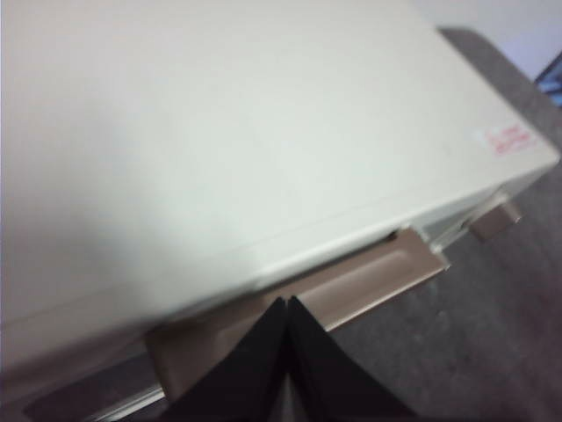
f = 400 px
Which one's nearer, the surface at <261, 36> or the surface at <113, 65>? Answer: the surface at <113, 65>
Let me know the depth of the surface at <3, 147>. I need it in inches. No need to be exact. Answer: 6 in
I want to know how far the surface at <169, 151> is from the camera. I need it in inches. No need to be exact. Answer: 6 in
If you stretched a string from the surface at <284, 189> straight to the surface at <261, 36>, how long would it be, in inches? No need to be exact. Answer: 4 in
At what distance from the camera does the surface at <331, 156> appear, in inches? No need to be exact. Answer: 8 in
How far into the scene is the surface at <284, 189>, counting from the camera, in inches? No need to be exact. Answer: 7 in
